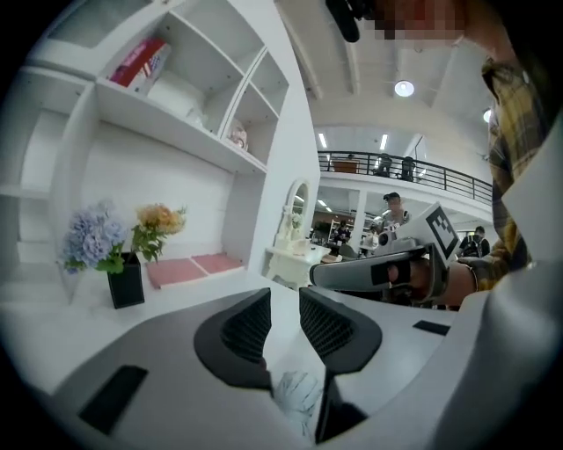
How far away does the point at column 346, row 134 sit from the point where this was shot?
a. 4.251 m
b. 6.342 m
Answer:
a
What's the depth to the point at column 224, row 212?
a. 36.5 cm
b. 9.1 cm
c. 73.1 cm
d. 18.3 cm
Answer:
c
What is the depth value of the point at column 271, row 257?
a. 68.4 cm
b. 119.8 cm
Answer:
b
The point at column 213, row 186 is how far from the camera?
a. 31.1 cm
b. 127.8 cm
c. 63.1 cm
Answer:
c
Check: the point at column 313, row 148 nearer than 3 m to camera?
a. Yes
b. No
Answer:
a
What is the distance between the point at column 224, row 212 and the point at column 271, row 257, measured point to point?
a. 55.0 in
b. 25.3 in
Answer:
b
